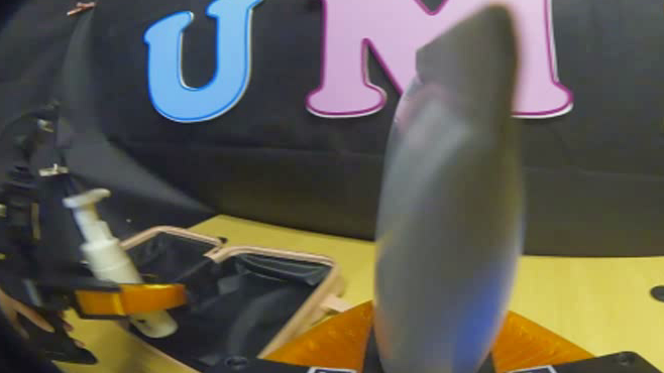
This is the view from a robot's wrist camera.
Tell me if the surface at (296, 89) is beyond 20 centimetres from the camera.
Yes
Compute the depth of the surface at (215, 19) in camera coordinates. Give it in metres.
Approximately 0.47 metres
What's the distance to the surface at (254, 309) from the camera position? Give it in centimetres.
Approximately 40 centimetres
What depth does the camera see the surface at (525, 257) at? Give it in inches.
Approximately 17 inches
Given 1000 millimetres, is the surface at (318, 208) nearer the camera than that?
Yes
